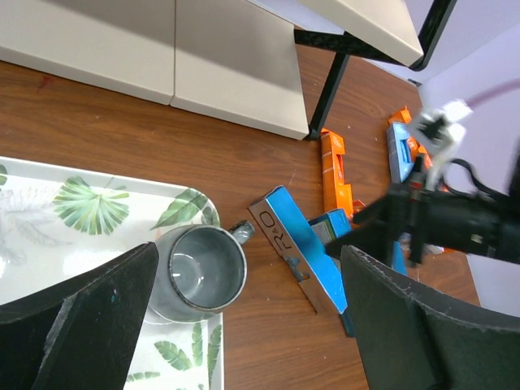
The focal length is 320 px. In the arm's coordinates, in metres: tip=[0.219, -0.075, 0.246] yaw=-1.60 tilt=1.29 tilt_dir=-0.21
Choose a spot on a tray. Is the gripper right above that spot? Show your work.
Tray: pixel (69, 219)
Where the gripper would land: (135, 294)
Error right in the image ≈ -0.076 m
Error up in the image ≈ 0.067 m
Image right, in the arm's axes = (cos(yaw), sin(yaw)) = (cos(-1.60), sin(-1.60)) = (-0.029, -1.000)
Image up, in the arm's axes = (-sin(yaw), cos(yaw)) = (1.000, -0.029)
Move = error right × image right + error up × image up = -0.076 × (-0.029, -1.000) + 0.067 × (1.000, -0.029) = (0.069, 0.074) m
New position = tip + move = (0.219, -0.075) + (0.069, 0.074) = (0.288, -0.001) m
Distance to move = √(0.069² + 0.074²) = 0.101 m
Lined up (within 0.02 m)? 0.101 ≥ 0.02, so no
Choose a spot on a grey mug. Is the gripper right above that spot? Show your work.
Grey mug: pixel (201, 268)
Where the gripper would land: (135, 294)
Error right in the image ≈ 0.065 m
Error up in the image ≈ 0.031 m
Image right, in the arm's axes = (cos(yaw), sin(yaw)) = (cos(-1.60), sin(-1.60)) = (-0.029, -1.000)
Image up, in the arm's axes = (-sin(yaw), cos(yaw)) = (1.000, -0.029)
Move = error right × image right + error up × image up = 0.065 × (-0.029, -1.000) + 0.031 × (1.000, -0.029) = (0.029, -0.066) m
New position = tip + move = (0.219, -0.075) + (0.029, -0.066) = (0.248, -0.141) m
Distance to move = √(0.029² + (-0.066)²) = 0.072 m
Lined up (within 0.02 m)? 0.072 ≥ 0.02, so no
